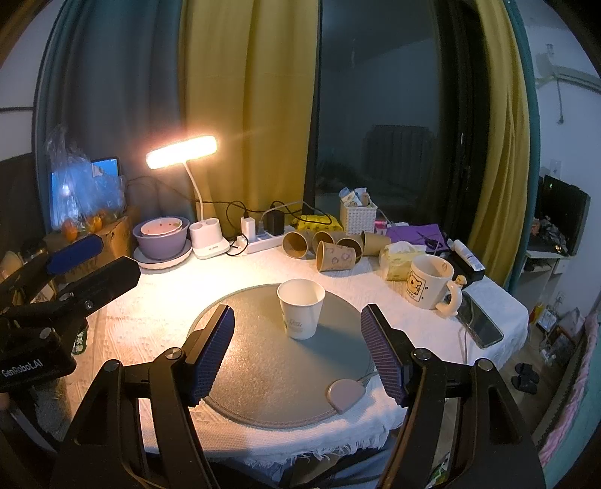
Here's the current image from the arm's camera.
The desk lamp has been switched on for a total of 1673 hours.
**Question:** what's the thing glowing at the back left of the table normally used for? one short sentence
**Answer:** It's a desk lamp, used to light up a work area.

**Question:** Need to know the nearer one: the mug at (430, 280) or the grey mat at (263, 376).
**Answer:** the grey mat

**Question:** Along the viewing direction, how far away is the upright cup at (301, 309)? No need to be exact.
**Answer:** 319mm

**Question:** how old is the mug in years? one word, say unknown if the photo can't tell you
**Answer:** Unknown

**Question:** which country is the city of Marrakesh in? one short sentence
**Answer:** Marrakesh is in Morocco.

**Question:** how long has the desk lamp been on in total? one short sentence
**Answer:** The desk lamp has been on for a total of 1673 hours.

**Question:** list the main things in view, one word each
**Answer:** Gripper, table, lamp, cups, mug, bowl, curtains, phone, mat

